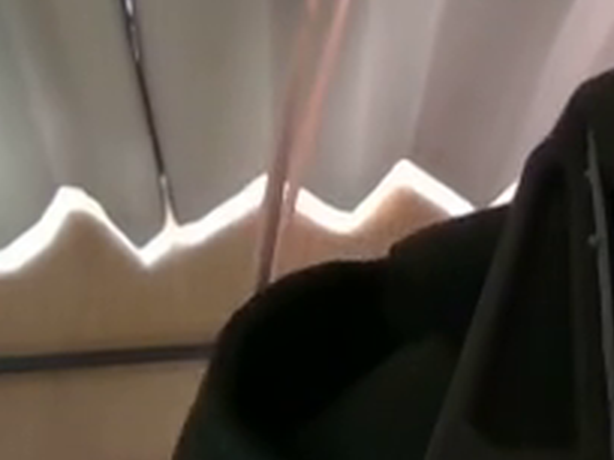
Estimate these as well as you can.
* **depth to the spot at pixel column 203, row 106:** 1.05 m
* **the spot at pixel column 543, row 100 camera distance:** 1.02 m
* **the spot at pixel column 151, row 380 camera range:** 1.27 m
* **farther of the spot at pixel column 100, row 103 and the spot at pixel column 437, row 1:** The spot at pixel column 100, row 103
